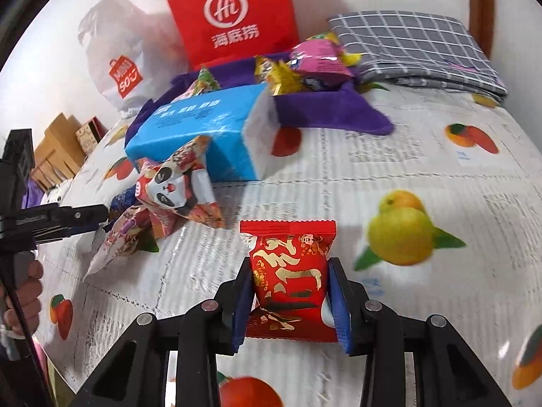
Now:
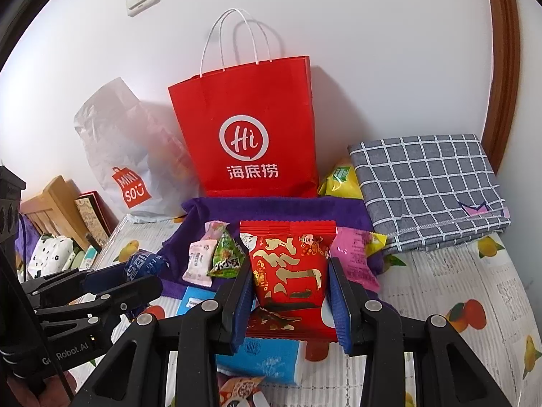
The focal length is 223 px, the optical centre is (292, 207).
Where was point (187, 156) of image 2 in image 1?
[176, 41]
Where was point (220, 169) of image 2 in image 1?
[205, 40]
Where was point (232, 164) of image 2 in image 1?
[216, 33]
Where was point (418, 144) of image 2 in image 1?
[396, 16]
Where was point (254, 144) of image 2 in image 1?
[234, 11]
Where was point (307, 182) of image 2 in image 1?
[287, 38]
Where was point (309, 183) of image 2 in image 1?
[288, 39]
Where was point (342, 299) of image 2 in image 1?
on the gripper
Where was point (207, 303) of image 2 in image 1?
on the gripper
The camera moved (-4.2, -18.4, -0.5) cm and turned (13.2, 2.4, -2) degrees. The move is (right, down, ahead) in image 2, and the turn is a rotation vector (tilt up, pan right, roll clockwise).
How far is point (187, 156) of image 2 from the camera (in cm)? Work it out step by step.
In image 1: (176, 41)
Lens distortion: too large to triangulate
Estimated depth ≈ 42.5 cm
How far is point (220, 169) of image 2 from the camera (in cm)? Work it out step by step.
In image 1: (205, 40)
Lens distortion: too large to triangulate
Estimated depth ≈ 38.9 cm
